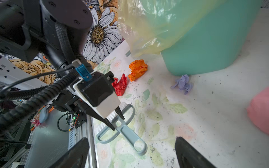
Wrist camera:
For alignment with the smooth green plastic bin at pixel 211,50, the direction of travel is right.
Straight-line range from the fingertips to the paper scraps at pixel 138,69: 0.350 m.
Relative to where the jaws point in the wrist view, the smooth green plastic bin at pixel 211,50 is 0.064 m up.
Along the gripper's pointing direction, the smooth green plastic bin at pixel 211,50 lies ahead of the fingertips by 0.166 m.
